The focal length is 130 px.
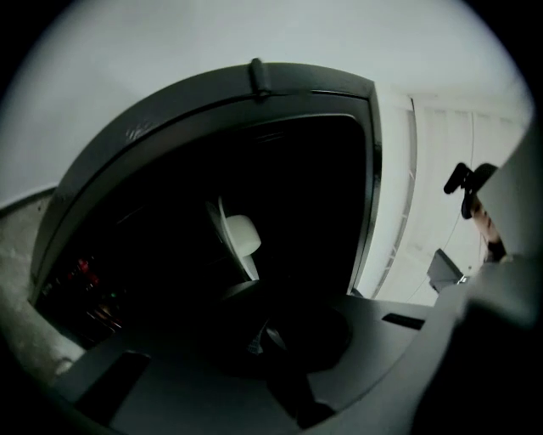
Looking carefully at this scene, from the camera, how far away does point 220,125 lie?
5.5 cm

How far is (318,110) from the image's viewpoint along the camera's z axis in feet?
0.209

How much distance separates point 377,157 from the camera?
3.35 inches

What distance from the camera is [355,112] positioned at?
0.222 feet

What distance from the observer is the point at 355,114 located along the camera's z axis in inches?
2.68

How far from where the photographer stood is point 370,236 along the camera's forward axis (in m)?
0.132

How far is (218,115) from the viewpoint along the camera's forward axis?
0.052 m

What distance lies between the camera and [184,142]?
5.3 cm

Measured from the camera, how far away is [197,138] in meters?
0.054
